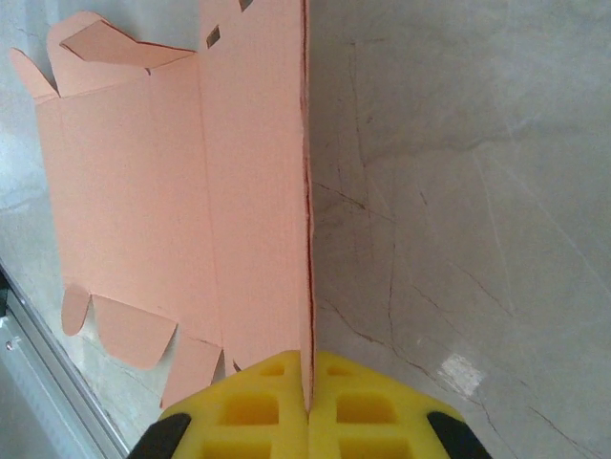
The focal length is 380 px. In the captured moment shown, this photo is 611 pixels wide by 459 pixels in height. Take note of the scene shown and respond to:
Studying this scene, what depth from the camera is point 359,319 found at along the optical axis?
0.503ft

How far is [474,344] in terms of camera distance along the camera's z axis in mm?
129

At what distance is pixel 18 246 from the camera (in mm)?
342

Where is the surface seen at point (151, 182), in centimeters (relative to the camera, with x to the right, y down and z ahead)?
(-8.6, -2.8, 21.6)

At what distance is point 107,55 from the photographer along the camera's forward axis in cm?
20.5

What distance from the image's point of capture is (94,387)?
30.9 centimetres

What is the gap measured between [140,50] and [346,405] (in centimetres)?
19.0

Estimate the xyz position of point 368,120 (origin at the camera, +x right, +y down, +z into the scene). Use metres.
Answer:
(0.024, -0.040, 0.135)

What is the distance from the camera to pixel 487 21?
0.11 m

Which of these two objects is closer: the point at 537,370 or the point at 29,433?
the point at 537,370

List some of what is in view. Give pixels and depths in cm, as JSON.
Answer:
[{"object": "paper box", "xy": [172, 172], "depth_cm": 20.5}]

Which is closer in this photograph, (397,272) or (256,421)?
(256,421)

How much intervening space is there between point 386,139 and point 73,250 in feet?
0.83

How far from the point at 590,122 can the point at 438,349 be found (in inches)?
3.38

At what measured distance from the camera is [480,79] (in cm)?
11.3

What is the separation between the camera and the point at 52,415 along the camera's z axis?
0.37 meters

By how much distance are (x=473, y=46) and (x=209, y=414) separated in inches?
4.75

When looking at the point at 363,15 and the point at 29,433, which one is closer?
the point at 363,15
